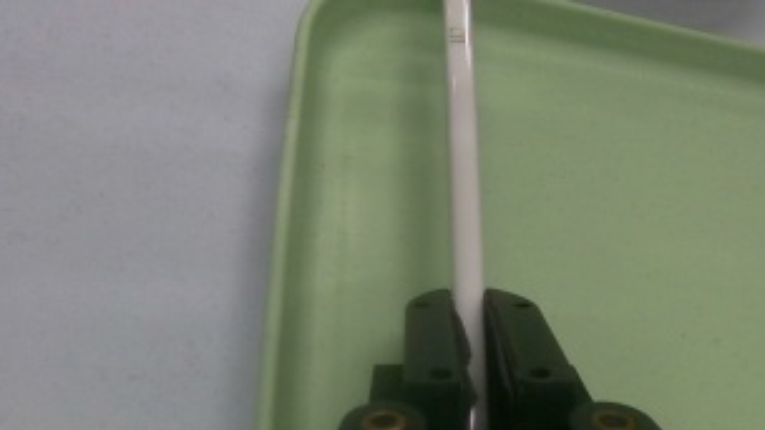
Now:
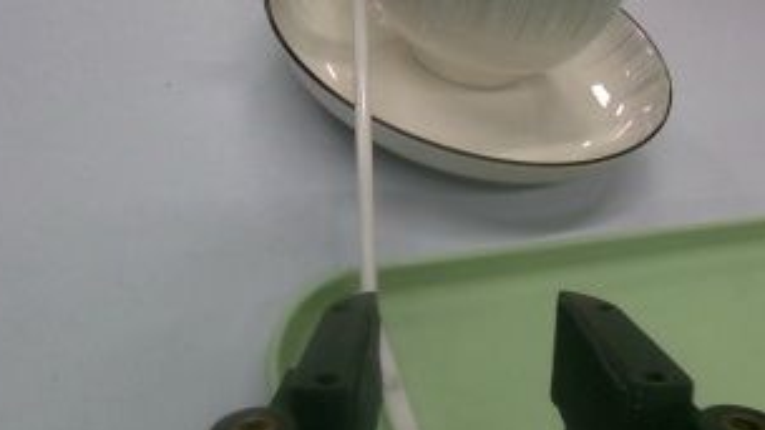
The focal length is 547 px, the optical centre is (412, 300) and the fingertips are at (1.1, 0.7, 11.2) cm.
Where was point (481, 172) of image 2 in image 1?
out of view
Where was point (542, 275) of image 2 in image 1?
[646, 63]
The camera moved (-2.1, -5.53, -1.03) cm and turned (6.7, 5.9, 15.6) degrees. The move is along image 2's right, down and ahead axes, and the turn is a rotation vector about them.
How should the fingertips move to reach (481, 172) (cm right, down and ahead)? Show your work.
Match in image 1: out of view, so can't triangulate
Estimated depth ≈ 19.4 cm
Right of the camera = (x − centre x) × depth ÷ focal length = (481 − 412) × 19.4 ÷ 547 = 2.4 cm
Down from the camera = (y − centre y) × depth ÷ focal length = (172 − 300) × 19.4 ÷ 547 = -4.5 cm
Offset = (right, down, depth) − fingertips = (2.4, -4.5, 19.4) − (1.1, 0.7, 11.2) = (1.3, -5.2, 8.2) cm
If I closed now, would that point be between the fingertips? no
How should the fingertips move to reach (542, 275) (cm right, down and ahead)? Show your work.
Match in image 1: (646, 63)
Lens distortion: small
Corrected for the turn = (646, 63) rotated by (-6.7, -5.9, -15.6) degrees = (516, 99)
Shift in y = 99 − 275 = -176 px
Pixels from centre = 99 − 300 = -201 px
Depth = (focal length × move down − pixels from centre × move ahead) ÷ shift = (547 × (-5.53) − (-201) × (-1.03)) ÷ (-176) = (-3024.91 − 207.03) ÷ (-176) = -3231.94 ÷ (-176) = 18.4 cm
Right of the camera = (x − centre x) × depth ÷ focal length = (542 − 412) × 18.4 ÷ 547 = 4.4 cm
Down from the camera = (y − centre y) × depth ÷ focal length = (275 − 300) × 18.4 ÷ 547 = -0.8 cm
Offset = (right, down, depth) − fingertips = (4.4, -0.8, 18.4) − (1.1, 0.7, 11.2) = (3.3, -1.5, 7.2) cm
If I closed now, would that point be between the fingertips? no
